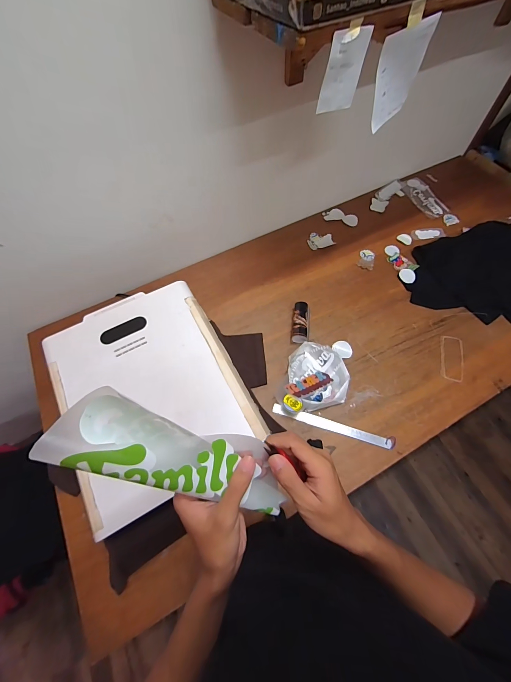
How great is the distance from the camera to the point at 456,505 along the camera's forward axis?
1.37m

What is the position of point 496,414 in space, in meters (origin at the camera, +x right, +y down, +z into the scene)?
(1.352, 0.410, 1.577)

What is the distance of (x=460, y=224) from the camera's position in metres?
1.13

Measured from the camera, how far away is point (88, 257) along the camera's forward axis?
91.3 cm

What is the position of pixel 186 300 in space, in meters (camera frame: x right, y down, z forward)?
(-0.193, -0.112, 0.782)

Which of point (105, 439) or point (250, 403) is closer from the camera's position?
point (105, 439)

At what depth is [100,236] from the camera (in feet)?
2.94

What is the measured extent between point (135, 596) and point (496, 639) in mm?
693

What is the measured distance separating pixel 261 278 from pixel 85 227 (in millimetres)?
578

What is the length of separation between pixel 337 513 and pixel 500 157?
1706 mm

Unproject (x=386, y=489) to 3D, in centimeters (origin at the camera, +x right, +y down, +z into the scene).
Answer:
(65.0, 73.8, 139.5)

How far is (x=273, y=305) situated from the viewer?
97.4 centimetres

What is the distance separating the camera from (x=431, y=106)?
3.974ft

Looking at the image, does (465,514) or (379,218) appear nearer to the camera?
(379,218)

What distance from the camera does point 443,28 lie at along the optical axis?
101.5cm

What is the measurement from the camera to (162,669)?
299mm

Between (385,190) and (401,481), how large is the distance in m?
1.39

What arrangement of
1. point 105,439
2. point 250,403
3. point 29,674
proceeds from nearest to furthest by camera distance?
1. point 105,439
2. point 250,403
3. point 29,674

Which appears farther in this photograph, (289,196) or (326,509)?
(289,196)

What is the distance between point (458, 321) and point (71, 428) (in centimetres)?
112.0

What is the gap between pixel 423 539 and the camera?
52.29 inches

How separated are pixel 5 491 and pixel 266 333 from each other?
106.3 centimetres

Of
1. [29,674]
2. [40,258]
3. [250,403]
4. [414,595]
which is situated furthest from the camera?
[29,674]
